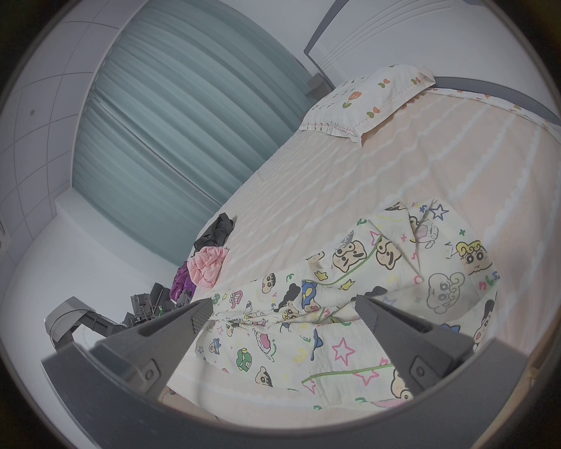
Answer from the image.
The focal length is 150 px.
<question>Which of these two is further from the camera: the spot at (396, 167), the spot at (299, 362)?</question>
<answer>the spot at (396, 167)</answer>
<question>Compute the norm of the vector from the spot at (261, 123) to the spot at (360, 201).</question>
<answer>roughly 1.424m</answer>
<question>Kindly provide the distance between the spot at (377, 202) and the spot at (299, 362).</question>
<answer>roughly 0.278m</answer>
